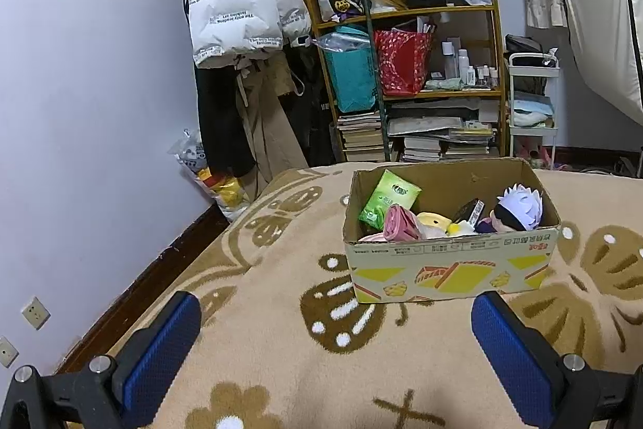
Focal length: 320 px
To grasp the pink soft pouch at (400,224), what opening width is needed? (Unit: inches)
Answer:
1.3 inches, roughly.
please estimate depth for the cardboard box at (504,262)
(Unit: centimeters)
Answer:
Close to 32.0 centimeters.
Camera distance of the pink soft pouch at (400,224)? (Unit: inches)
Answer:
About 12.6 inches from the camera.
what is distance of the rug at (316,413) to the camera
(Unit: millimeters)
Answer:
Close to 278 millimeters.
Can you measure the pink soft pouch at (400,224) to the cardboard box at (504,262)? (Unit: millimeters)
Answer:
I get 130 millimeters.
